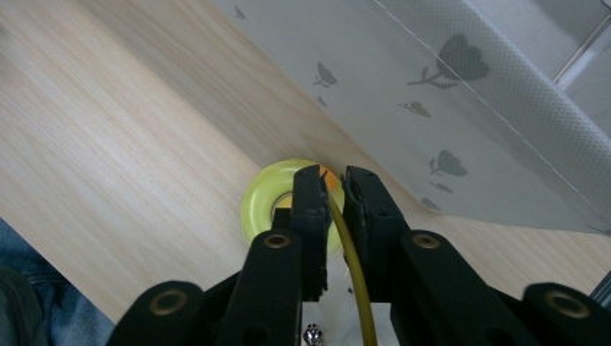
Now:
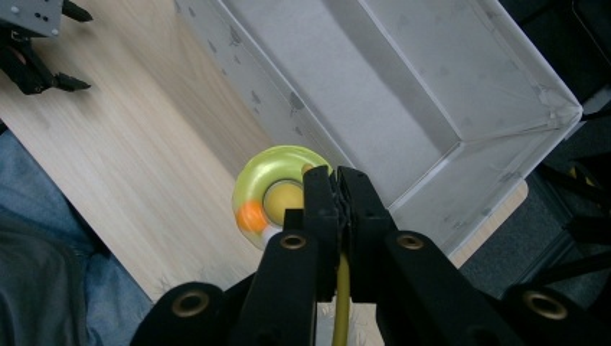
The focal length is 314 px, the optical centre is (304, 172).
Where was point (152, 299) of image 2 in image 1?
hidden
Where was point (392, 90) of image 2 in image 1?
out of view
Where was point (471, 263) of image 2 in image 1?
hidden
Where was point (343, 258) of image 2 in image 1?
on the gripper
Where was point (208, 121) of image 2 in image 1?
[175, 57]
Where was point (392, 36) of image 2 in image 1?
out of view
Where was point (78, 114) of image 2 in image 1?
out of view
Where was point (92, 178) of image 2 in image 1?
[20, 171]
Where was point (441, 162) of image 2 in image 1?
[581, 56]
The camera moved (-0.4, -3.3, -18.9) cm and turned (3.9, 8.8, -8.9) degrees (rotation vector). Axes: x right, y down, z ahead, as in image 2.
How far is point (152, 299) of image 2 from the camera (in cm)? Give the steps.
Same point in image 1: hidden, so can't triangulate
Estimated depth ≈ 42.9 cm
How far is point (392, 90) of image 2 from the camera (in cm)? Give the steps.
Same point in image 1: out of view, so can't triangulate
Estimated depth ≈ 52.8 cm
